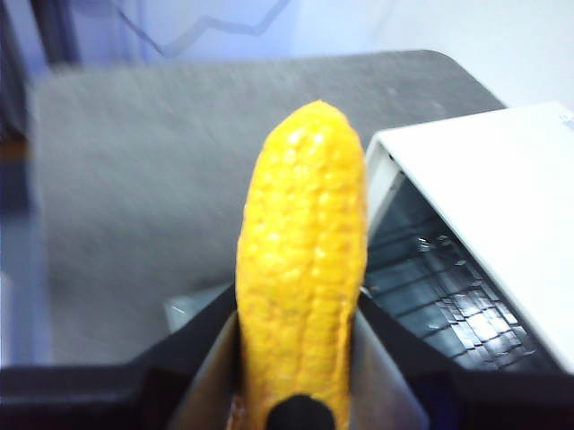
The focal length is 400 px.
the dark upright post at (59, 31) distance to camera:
1040 mm
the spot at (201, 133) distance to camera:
561 mm
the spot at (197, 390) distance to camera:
80 mm
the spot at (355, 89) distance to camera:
717 mm
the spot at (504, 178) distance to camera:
285 mm
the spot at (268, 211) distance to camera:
98 mm
